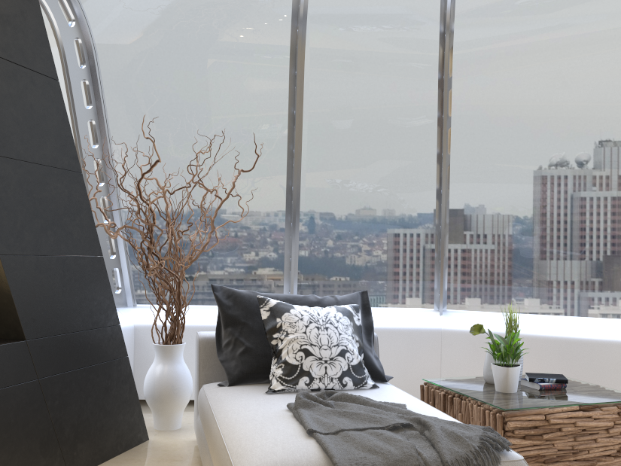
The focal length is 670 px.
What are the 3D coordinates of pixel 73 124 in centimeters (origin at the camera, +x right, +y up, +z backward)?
(-175, 80, -496)

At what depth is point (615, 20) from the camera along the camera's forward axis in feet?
15.1

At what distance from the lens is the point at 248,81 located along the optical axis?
5218 mm

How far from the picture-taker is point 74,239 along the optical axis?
11.4 ft

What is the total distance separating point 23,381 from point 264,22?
3.15 metres

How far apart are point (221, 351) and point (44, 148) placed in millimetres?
1492

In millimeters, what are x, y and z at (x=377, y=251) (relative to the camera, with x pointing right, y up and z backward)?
(565, -159, -5621)

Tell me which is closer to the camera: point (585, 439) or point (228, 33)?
point (585, 439)

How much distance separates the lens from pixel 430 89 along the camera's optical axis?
5.29 m

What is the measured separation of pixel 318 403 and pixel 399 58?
3123 mm

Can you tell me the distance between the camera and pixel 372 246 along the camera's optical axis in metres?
5.61

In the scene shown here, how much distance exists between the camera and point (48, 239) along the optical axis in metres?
3.28

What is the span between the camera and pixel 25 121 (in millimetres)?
3128

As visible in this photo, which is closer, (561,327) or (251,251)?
(561,327)

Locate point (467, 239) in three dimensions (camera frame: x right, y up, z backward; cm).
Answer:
(129, -5, -551)

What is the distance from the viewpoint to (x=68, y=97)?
4912 millimetres

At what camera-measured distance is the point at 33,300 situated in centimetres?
317

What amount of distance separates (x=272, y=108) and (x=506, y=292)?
2.41 meters

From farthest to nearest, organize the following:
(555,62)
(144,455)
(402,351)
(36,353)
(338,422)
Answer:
1. (402,351)
2. (555,62)
3. (144,455)
4. (36,353)
5. (338,422)

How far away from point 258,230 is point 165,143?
1.02 m

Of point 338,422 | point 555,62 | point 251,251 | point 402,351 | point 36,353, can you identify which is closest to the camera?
point 338,422

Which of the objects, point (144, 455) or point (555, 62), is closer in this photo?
point (144, 455)

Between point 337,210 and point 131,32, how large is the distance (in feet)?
6.89
